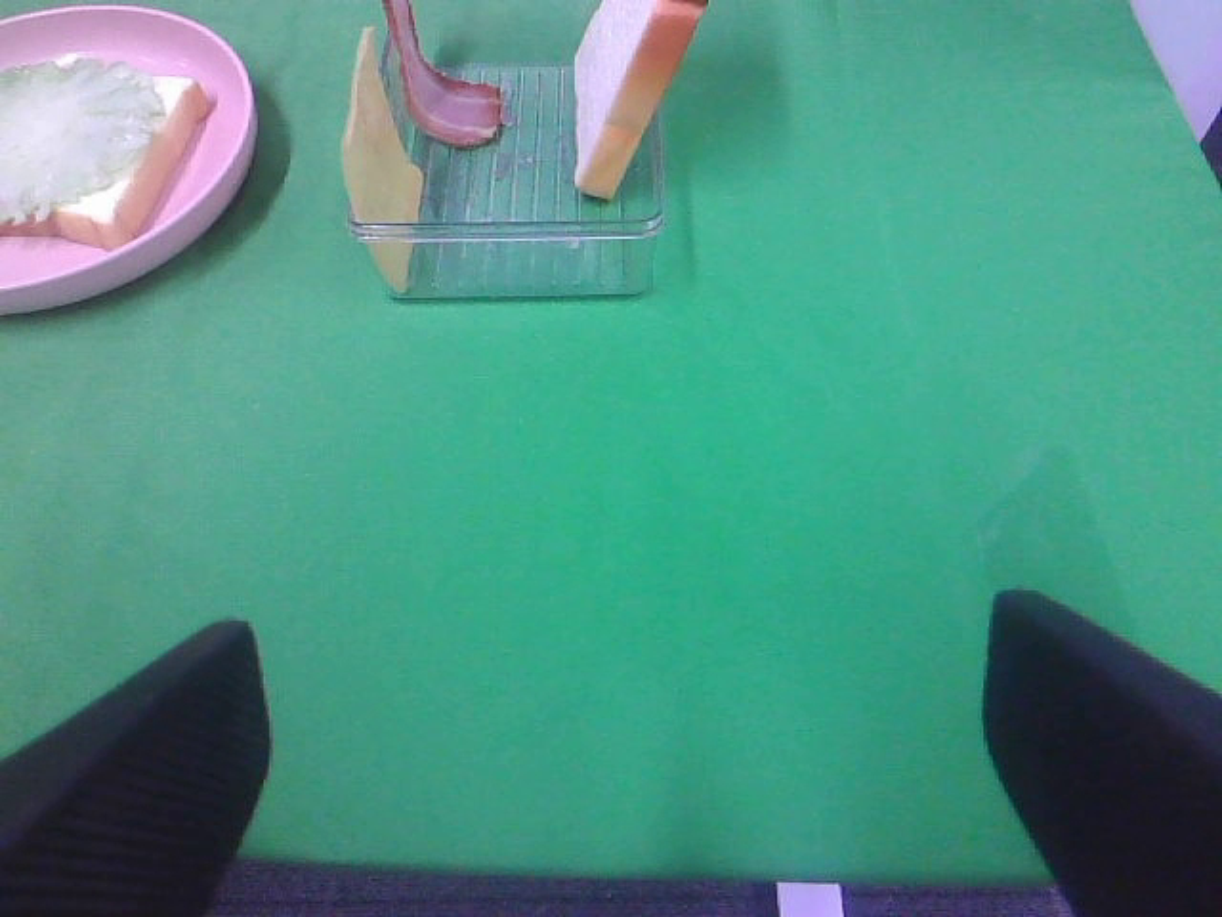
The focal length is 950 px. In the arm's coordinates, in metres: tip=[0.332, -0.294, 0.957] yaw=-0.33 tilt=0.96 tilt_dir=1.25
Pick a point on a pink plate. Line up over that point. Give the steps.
Pink plate: at (44, 272)
Going straight down, the gripper lands at: (606, 913)
Offset right in the picture: about -0.253 m
Offset up in the picture: about 0.264 m
Picture right, in the arm's axes = (cos(yaw), sin(yaw)) = (cos(-0.33), sin(-0.33)) = (0.946, -0.324)
Picture up, in the arm's axes = (-sin(yaw), cos(yaw)) = (0.324, 0.946)
Move = offset right * picture right + offset up * picture up = -0.253 * (0.946, -0.324) + 0.264 * (0.324, 0.946) = (-0.154, 0.332) m
New position = tip + move = (0.332, -0.294) + (-0.154, 0.332) = (0.178, 0.038) m
Length of the move = sqrt((-0.154)^2 + 0.332^2) = 0.366 m
Lined up before the move (within 0.02 m)? 0.366 >= 0.02, so no
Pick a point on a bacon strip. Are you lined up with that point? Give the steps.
Bacon strip: at (461, 113)
Going straight down, the gripper lands at: (606, 913)
Offset right in the picture: about -0.073 m
Offset up in the picture: about 0.374 m
Picture right, in the arm's axes = (cos(yaw), sin(yaw)) = (cos(-0.33), sin(-0.33)) = (0.946, -0.324)
Picture up, in the arm's axes = (-sin(yaw), cos(yaw)) = (0.324, 0.946)
Move = offset right * picture right + offset up * picture up = -0.073 * (0.946, -0.324) + 0.374 * (0.324, 0.946) = (0.052, 0.377) m
New position = tip + move = (0.332, -0.294) + (0.052, 0.377) = (0.384, 0.083) m
Length of the move = sqrt(0.052^2 + 0.377^2) = 0.381 m
Lined up (within 0.02 m)? 0.381 >= 0.02, so no
